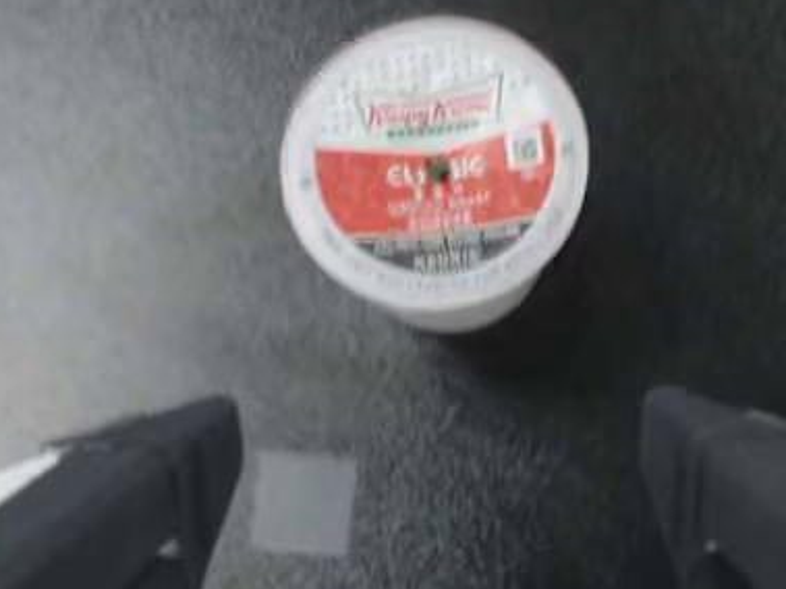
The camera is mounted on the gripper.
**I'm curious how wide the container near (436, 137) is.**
5.5 centimeters

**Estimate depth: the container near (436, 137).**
23.7 centimeters

